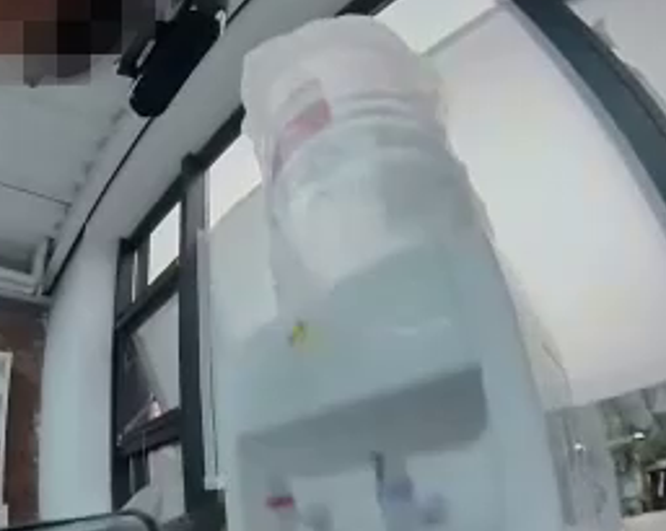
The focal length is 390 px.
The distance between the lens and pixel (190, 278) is 72.0 in.
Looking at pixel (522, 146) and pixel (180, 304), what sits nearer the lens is pixel (522, 146).
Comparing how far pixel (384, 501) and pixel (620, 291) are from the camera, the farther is pixel (620, 291).
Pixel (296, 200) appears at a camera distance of 18.0 in.
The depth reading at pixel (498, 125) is 43.0 in.
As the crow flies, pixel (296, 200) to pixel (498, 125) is 34.1 in.
